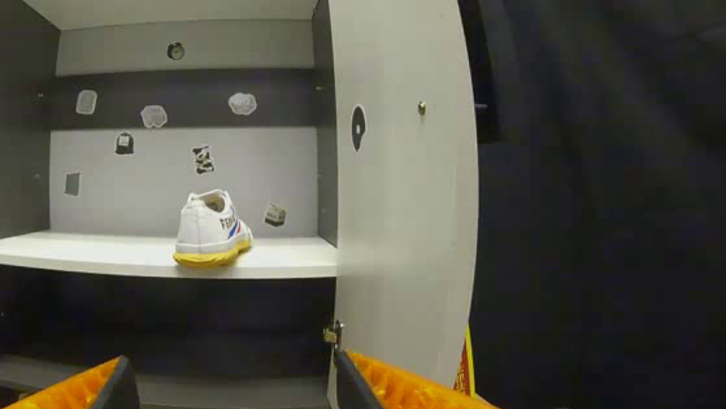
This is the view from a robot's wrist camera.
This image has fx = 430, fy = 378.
As seen in the photo, which lies farther from the camera: the spot at x=66, y=153 or the spot at x=243, y=234?
a. the spot at x=243, y=234
b. the spot at x=66, y=153
b
What depth would a depth sensor at the camera report for the spot at x=191, y=303?
a. 0.43 m
b. 0.28 m
c. 0.66 m
d. 0.99 m
c
distance from the spot at x=66, y=153 to the spot at x=135, y=233?
a. 0.12 m
b. 0.22 m
c. 0.06 m
d. 0.03 m
b
camera to the spot at x=161, y=331 distance pls
a. 1.36 m
b. 0.62 m
b
